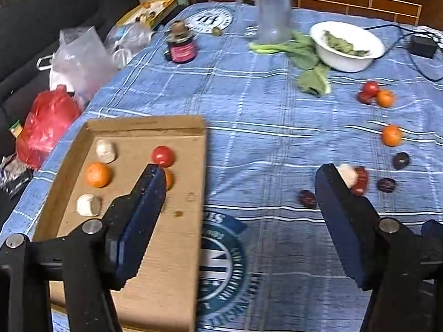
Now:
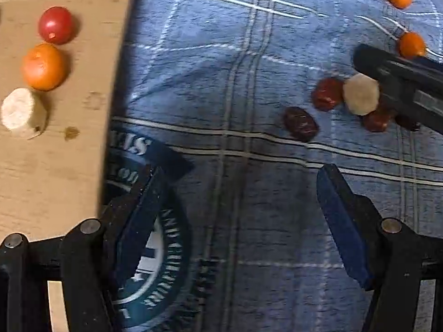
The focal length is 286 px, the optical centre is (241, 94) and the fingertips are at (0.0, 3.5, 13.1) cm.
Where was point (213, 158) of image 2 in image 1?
[258, 221]
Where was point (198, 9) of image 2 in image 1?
[245, 141]
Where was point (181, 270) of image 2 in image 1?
[241, 278]
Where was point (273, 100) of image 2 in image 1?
[292, 188]
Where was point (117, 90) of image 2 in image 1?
[204, 191]
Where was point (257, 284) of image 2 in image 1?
[284, 285]
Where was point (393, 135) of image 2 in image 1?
[375, 197]
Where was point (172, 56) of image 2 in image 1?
[233, 171]
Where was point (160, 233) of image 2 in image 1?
[230, 259]
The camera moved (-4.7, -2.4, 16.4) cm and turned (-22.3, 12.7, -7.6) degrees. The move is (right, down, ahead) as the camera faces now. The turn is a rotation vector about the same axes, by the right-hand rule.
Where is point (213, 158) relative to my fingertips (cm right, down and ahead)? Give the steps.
Same point in image 1: (258, 221)
Lens distortion: too large to triangulate
Estimated depth ≈ 18.3 cm
Right of the camera = (x − centre x) × depth ÷ focal length = (213 − 241) × 18.3 ÷ 286 = -1.8 cm
Down from the camera = (y − centre y) × depth ÷ focal length = (158 − 94) × 18.3 ÷ 286 = 4.1 cm
Offset = (right, down, depth) − fingertips = (-1.8, 4.1, 18.3) − (0.0, 3.5, 13.1) = (-1.8, 0.6, 5.2) cm
Would the fingertips close on that exact spot? no
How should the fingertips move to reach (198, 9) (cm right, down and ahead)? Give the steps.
Same point in image 1: (245, 141)
Lens distortion: too large to triangulate
Estimated depth ≈ 24.5 cm
Right of the camera ≈ -3.8 cm
Down from the camera ≈ -7.5 cm
Offset = (right, down, depth) − fingertips = (-3.8, -7.5, 24.5) − (0.0, 3.5, 13.1) = (-3.8, -11.0, 11.4) cm
Would the fingertips close on that exact spot? no
